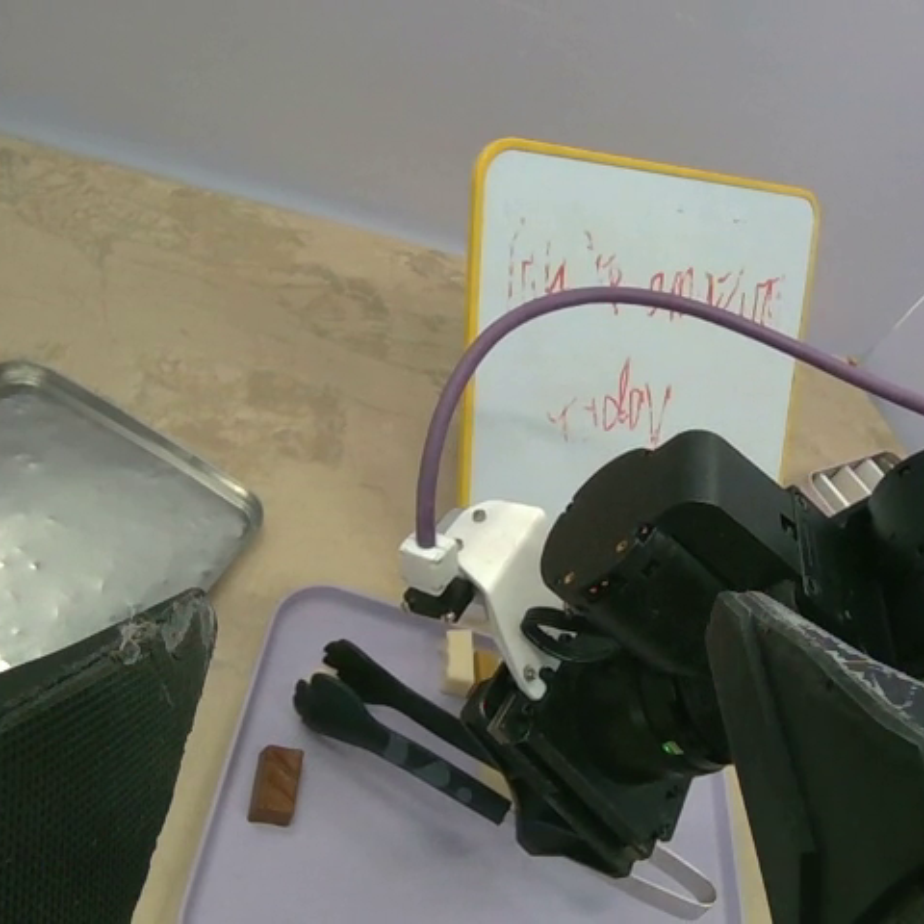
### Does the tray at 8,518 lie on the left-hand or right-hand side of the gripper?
left

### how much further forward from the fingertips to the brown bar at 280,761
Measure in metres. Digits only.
0.088

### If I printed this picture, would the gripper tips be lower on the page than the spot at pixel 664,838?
no

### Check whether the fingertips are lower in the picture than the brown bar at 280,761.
no

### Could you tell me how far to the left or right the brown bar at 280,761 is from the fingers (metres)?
left 0.113

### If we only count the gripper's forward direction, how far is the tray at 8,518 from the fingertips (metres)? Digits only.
0.196

